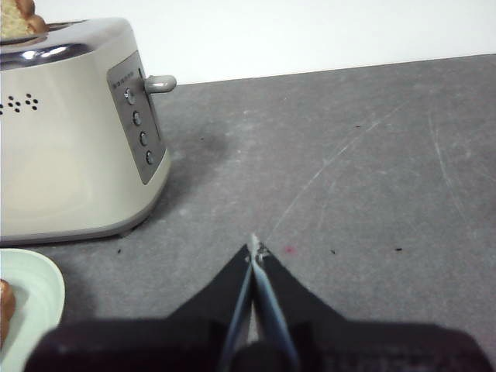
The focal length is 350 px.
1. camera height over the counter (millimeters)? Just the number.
214
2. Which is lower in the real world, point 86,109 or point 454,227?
point 454,227
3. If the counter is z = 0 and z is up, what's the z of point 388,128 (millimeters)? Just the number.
0
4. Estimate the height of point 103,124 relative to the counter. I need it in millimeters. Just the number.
113
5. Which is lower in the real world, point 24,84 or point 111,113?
point 111,113
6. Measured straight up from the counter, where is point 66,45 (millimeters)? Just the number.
176
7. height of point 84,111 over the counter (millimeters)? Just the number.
129
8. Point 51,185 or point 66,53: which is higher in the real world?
point 66,53
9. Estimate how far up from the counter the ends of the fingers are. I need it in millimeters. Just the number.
120
